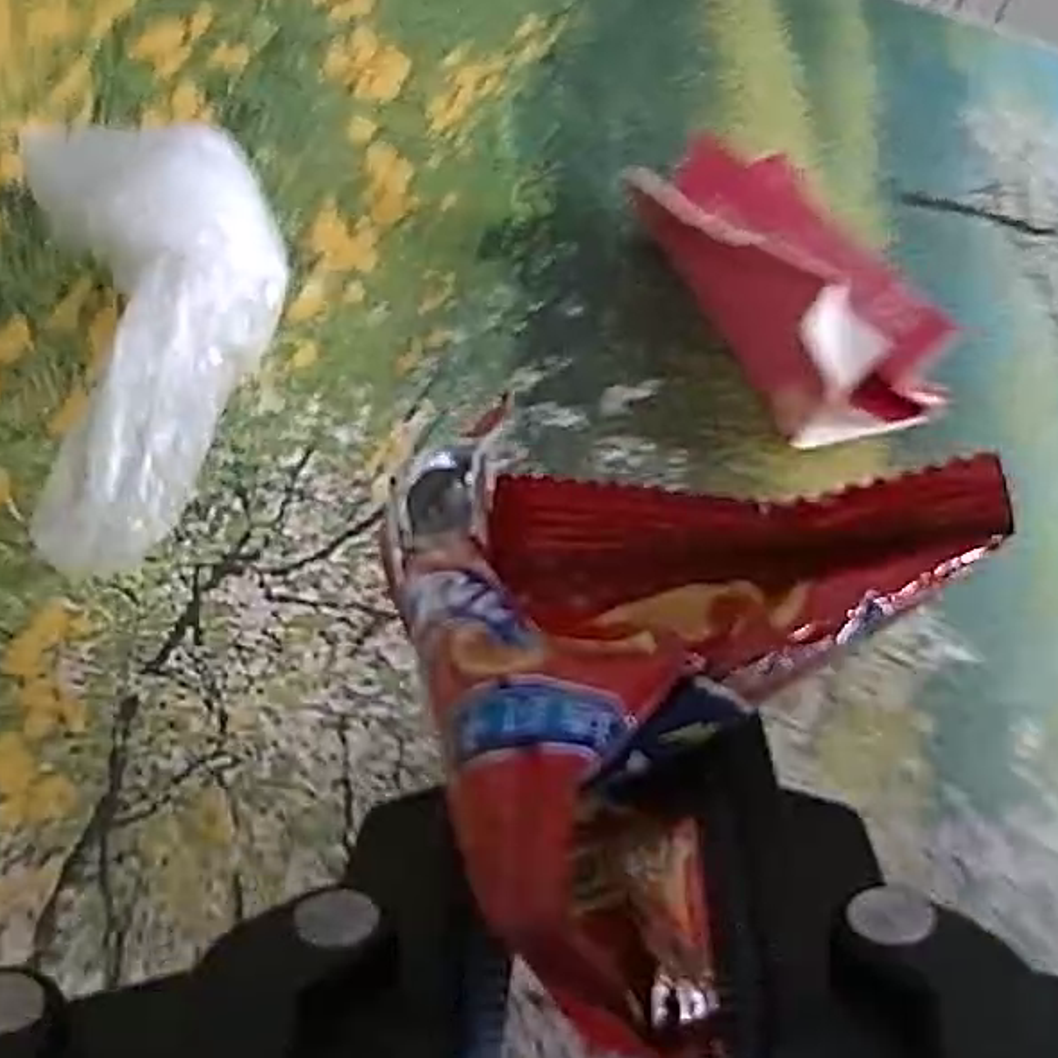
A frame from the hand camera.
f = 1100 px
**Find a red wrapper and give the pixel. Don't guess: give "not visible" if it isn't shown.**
(802, 303)

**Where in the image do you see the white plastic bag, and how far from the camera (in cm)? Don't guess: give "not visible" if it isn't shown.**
(156, 330), 16 centimeters

